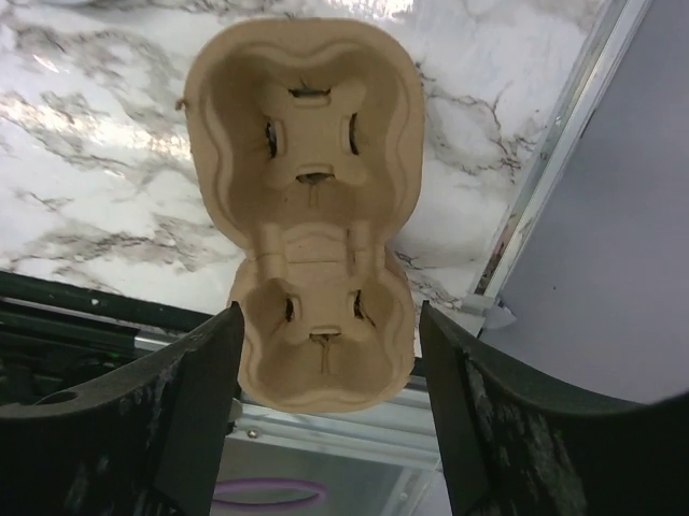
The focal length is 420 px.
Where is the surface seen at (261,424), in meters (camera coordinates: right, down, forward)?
(-0.075, 0.142, 0.363)

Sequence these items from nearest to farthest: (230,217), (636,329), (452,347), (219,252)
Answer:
1. (452,347)
2. (230,217)
3. (636,329)
4. (219,252)

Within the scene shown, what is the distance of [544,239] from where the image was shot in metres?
0.31

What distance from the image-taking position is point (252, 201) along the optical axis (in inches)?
8.66

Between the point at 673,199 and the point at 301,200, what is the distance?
0.20 meters

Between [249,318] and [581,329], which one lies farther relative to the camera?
[581,329]

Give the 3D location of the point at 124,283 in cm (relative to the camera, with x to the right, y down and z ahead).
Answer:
(-15.9, 1.6, 29.9)

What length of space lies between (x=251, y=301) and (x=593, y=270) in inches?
8.42

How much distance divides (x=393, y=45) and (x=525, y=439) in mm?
162

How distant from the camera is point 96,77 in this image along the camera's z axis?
23.8 cm

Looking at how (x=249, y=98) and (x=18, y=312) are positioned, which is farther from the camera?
(x=18, y=312)

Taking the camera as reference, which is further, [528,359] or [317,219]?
[528,359]

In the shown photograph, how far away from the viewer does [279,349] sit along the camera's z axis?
10.84 inches

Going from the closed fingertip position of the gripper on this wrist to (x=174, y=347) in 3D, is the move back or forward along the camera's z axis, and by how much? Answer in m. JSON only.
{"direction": "back", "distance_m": 0.044}

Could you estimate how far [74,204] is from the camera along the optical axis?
272mm

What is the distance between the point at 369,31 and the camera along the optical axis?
172 mm

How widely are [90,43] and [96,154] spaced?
6.2 cm

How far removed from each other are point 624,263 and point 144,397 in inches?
10.30

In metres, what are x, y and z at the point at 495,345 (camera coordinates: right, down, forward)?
(0.127, 0.073, 0.361)

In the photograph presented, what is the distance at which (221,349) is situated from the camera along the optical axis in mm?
122

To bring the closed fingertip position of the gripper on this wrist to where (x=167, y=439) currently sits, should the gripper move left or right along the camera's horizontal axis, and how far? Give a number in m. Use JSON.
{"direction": "left", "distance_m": 0.031}

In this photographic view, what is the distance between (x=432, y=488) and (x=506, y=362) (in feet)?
1.22

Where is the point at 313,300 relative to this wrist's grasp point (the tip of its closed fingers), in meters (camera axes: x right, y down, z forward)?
(-0.016, 0.006, 0.123)

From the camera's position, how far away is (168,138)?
0.838 ft

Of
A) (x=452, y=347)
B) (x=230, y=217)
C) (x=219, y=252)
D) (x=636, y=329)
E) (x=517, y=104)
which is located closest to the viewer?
(x=452, y=347)

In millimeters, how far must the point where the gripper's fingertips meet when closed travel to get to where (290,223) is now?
80

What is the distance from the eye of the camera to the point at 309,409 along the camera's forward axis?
261 millimetres
